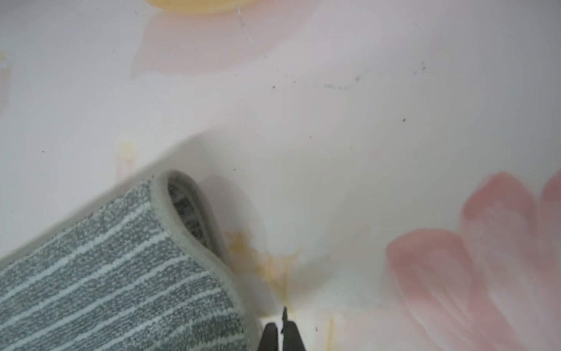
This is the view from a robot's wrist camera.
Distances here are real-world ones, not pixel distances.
- How far is the point at [156, 110] to the point at [475, 191]? Spell it out.
- seventeen centimetres
- How far is the point at [352, 236] to the point at [549, 348]? Spell it out.
- ten centimetres
- How far is the point at [19, 323] to the point at [413, 39]? Spell it out.
- twenty-six centimetres
- How much further from the camera does the point at [19, 323] appear to be than the point at [549, 348]? Spell it out.
- three centimetres
- Could you estimate how far the point at [475, 191] is from the camera? Spell it out.
- twelve centimetres
